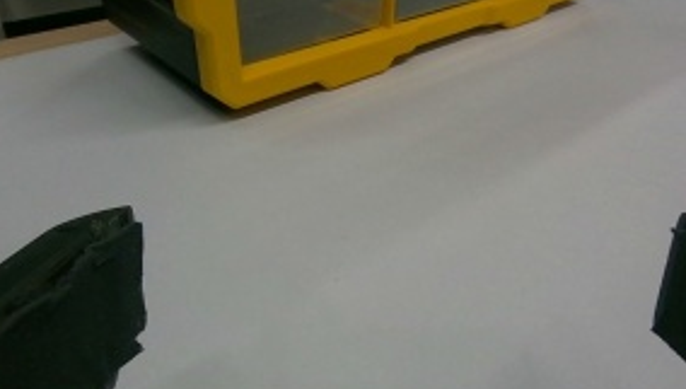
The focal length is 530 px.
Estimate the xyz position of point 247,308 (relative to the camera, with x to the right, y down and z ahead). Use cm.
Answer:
(-3.4, 4.1, 18.8)

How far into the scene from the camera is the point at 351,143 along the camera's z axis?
0.28 meters

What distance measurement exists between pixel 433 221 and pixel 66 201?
0.538ft

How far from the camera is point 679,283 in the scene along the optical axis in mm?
80

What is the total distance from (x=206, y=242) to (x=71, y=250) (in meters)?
0.14

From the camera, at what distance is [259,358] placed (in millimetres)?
171

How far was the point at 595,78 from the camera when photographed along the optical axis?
361mm

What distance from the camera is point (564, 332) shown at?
0.599 ft

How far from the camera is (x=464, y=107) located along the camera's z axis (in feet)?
1.05

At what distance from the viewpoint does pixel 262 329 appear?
0.18 metres

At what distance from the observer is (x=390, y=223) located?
0.23m

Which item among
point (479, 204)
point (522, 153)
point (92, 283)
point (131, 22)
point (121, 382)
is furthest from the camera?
point (131, 22)

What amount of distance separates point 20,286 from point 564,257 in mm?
200

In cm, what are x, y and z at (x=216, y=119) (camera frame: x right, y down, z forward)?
(-7.1, -4.2, 29.8)

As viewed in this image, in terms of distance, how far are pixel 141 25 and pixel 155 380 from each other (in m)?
0.23

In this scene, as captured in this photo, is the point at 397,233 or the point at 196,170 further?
the point at 196,170

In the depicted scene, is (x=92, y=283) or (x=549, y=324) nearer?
(x=92, y=283)

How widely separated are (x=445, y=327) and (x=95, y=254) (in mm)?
136

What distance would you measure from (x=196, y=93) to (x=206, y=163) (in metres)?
0.08

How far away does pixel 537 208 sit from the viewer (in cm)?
24.0

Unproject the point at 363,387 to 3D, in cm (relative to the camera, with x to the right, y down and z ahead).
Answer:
(0.7, 6.1, 16.3)

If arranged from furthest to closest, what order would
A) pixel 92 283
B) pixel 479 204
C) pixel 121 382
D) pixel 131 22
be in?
pixel 131 22 → pixel 479 204 → pixel 121 382 → pixel 92 283

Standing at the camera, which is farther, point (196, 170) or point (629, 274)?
point (196, 170)
